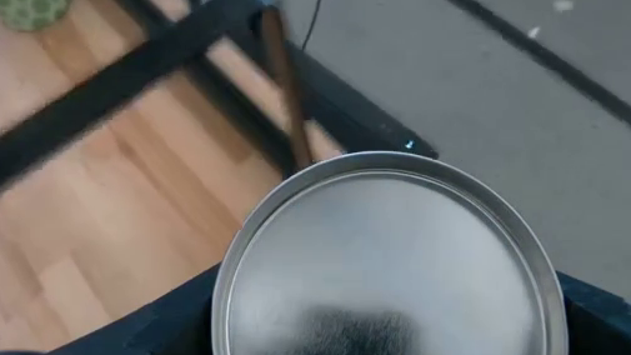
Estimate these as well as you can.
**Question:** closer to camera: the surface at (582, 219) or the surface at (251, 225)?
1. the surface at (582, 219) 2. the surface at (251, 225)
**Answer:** 2

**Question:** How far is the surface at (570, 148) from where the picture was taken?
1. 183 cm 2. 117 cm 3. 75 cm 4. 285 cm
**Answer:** 2

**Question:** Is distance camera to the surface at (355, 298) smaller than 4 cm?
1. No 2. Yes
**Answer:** 1

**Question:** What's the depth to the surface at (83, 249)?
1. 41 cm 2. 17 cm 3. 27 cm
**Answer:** 3

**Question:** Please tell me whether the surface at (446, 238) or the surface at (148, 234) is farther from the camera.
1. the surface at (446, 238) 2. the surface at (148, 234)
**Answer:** 2

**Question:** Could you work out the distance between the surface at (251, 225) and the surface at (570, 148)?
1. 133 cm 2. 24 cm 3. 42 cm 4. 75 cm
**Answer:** 1

